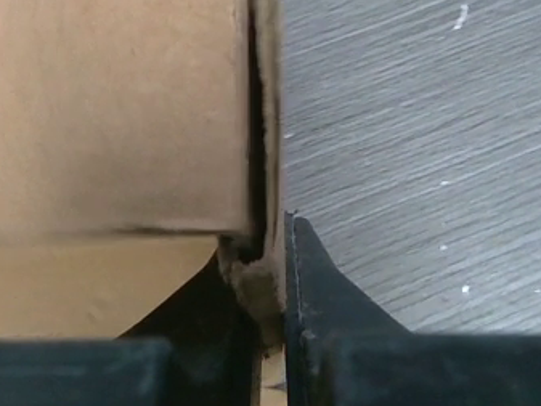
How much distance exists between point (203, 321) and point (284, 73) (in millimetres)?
185

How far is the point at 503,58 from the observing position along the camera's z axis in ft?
0.829

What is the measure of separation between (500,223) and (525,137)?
0.120 ft

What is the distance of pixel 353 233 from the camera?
246mm

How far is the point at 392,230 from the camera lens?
244 mm

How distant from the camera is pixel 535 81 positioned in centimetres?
25.0

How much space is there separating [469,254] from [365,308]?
0.160 m

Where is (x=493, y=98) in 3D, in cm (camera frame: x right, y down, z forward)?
(9.0, -4.2, 25.0)

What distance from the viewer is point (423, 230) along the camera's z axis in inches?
9.58

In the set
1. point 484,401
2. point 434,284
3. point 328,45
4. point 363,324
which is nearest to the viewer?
point 484,401

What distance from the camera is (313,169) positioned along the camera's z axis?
252mm

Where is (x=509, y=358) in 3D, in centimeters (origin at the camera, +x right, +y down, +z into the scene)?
(1.3, 0.8, 3.4)

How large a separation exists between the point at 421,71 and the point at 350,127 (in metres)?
0.038

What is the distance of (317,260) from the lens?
0.116 m

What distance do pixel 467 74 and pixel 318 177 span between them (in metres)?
0.075

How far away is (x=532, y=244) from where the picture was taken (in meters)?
0.239

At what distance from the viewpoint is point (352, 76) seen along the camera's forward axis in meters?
0.257

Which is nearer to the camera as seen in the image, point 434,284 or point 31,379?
point 31,379

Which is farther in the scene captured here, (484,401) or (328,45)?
(328,45)

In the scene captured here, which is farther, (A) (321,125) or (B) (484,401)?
(A) (321,125)

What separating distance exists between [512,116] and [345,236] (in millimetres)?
83

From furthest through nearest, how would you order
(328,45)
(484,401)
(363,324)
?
(328,45) → (363,324) → (484,401)

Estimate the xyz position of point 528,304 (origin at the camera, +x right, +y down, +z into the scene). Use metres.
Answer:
(0.096, 0.037, 0.235)
